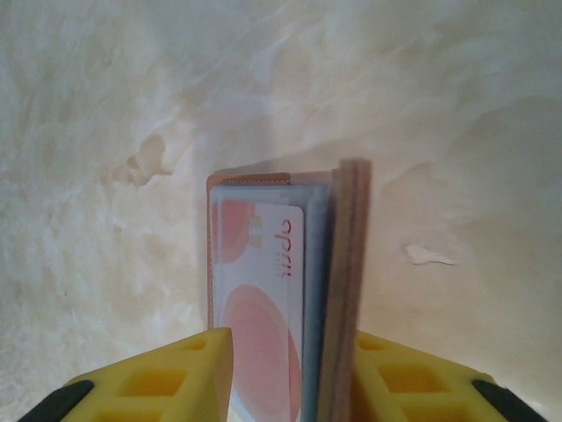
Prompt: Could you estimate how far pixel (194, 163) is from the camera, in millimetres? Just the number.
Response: 180

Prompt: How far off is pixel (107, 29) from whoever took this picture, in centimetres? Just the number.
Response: 22.3

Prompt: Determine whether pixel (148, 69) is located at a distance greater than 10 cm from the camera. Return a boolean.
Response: true

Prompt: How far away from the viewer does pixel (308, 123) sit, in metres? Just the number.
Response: 0.139

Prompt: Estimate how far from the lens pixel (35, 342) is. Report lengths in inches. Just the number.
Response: 12.8

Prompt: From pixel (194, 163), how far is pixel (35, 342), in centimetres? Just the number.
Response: 28.1

